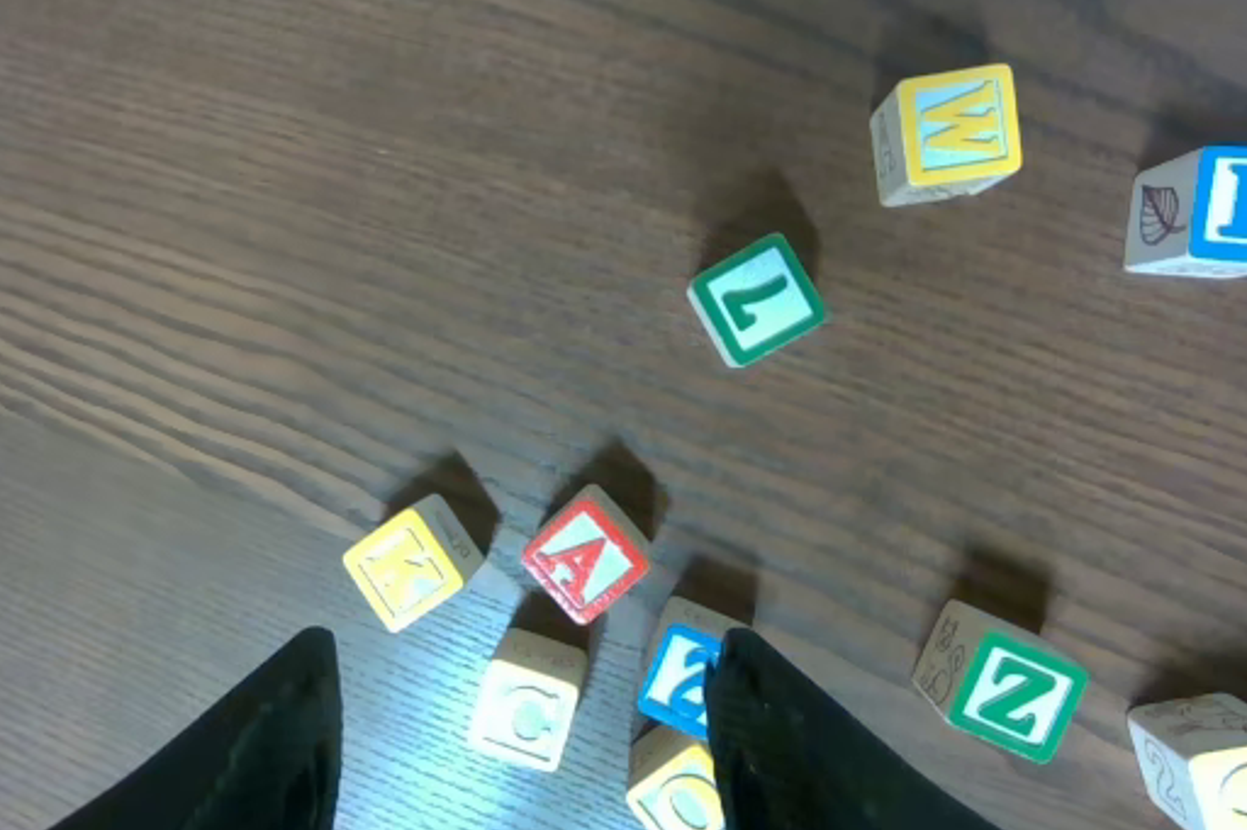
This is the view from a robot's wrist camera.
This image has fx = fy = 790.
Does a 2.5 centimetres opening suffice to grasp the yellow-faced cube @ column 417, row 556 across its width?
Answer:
No
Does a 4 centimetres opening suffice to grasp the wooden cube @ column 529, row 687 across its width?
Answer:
Yes
